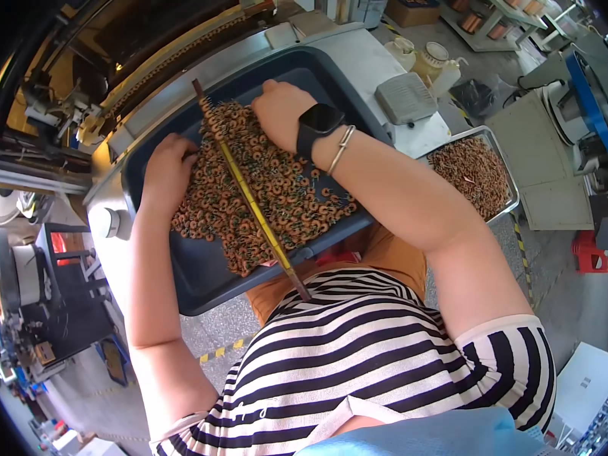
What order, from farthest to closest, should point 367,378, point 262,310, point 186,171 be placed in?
point 262,310 → point 186,171 → point 367,378

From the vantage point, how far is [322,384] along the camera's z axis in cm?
16.7

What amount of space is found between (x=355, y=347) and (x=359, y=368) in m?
0.021

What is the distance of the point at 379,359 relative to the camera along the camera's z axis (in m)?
0.164

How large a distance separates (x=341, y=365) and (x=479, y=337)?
4.95 inches

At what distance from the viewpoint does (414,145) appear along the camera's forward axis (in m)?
0.313

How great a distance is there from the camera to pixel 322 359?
18.4cm

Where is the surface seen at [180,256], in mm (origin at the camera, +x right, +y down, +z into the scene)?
(-195, 43, 328)

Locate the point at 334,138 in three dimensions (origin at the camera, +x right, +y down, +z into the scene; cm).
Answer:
(3.1, -9.3, 22.7)

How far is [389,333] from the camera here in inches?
7.11

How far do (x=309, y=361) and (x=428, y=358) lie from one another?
10.5cm

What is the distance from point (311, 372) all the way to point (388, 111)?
355 mm

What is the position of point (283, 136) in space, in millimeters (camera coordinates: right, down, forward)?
(-24, -102, 245)

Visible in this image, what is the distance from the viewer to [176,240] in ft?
1.076

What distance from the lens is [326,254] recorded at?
992mm

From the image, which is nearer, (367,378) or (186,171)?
(367,378)

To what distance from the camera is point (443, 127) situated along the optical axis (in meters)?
0.315

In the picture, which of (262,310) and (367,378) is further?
(262,310)

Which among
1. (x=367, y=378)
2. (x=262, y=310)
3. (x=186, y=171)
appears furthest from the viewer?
(x=262, y=310)

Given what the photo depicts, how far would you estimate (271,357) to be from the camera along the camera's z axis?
193mm

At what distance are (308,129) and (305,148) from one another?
0.022 meters

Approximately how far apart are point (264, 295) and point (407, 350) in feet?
1.282

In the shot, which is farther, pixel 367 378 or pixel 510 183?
pixel 510 183
